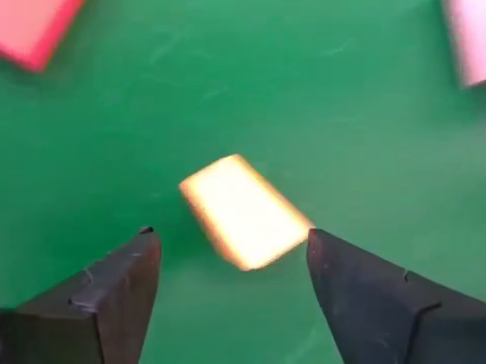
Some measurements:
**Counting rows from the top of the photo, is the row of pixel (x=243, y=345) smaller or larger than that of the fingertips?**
larger

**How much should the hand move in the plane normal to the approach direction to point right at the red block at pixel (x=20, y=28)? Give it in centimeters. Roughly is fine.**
left by 10, up by 7

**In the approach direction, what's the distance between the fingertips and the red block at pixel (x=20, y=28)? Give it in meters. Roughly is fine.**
0.07

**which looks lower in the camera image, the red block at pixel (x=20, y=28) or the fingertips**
the fingertips

